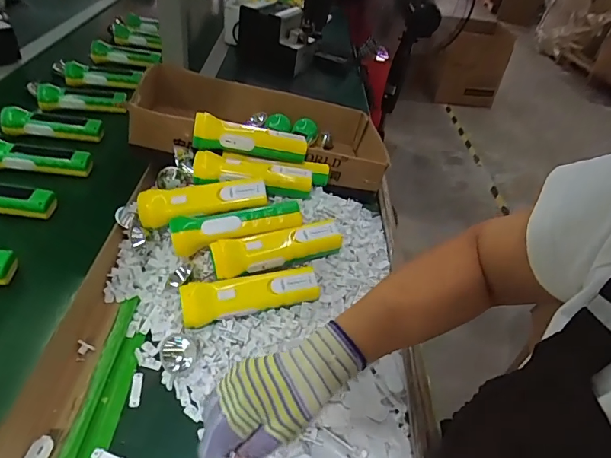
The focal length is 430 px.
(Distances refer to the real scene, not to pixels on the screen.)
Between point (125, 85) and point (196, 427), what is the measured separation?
2.846ft

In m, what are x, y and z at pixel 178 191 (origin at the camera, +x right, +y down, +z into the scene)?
(-0.165, -0.049, 0.560)

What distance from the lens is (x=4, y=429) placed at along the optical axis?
1.305 ft

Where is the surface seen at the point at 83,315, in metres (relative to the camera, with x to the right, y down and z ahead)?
(-0.263, 0.102, 0.510)

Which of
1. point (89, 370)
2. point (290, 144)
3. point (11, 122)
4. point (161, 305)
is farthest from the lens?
point (11, 122)

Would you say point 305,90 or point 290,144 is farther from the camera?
point 305,90

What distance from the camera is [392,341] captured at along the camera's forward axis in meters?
0.41

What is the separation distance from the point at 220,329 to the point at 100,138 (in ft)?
1.78

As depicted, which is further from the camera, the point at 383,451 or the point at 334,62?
the point at 334,62

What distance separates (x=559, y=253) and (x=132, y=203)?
505mm

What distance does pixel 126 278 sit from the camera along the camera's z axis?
1.824ft

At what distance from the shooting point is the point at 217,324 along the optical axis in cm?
50.4

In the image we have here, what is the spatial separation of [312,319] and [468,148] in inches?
97.30

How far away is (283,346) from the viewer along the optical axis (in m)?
0.49

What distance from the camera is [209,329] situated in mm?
500

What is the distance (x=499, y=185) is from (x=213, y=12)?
1960 mm

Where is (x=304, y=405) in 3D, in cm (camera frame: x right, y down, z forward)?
(-0.1, 15.2, 37.0)

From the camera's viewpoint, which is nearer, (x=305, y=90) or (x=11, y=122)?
(x=11, y=122)

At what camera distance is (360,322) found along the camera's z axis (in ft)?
1.36

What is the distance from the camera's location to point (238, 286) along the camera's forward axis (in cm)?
50.2

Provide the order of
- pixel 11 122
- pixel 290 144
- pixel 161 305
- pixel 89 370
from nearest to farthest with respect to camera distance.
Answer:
pixel 89 370
pixel 161 305
pixel 290 144
pixel 11 122

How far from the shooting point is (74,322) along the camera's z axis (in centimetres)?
49.9

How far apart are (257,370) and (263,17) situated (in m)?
1.07
